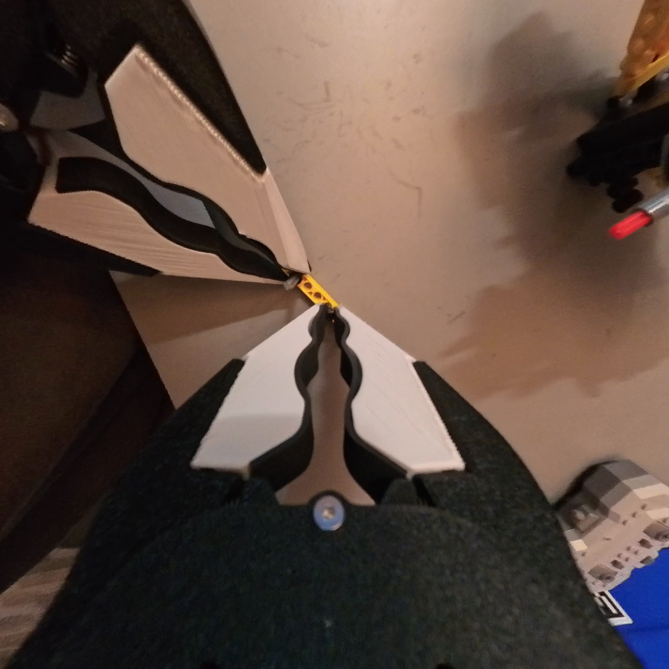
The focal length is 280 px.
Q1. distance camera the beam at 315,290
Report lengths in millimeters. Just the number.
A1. 163

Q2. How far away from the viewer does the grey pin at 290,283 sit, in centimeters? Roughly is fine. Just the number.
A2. 16

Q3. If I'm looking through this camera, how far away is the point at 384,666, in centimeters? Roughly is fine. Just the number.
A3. 4

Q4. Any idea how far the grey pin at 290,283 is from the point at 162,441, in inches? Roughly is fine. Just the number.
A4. 4

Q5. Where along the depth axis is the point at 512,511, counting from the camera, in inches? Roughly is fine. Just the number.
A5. 2

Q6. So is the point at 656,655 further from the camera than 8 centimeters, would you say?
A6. yep

